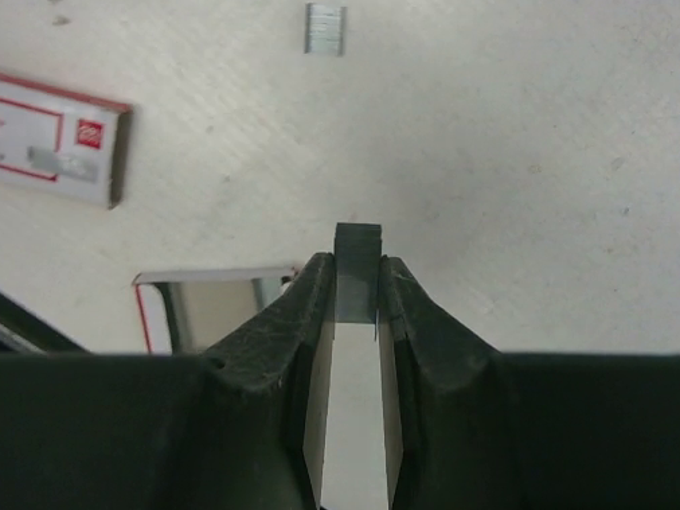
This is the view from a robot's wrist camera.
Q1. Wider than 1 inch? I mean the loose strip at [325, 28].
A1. No.

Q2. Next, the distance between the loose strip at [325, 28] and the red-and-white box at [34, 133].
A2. ~4.4 inches.

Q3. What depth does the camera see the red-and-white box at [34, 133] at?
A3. ~7.5 inches.

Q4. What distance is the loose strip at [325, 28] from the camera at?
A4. ~7.5 inches.

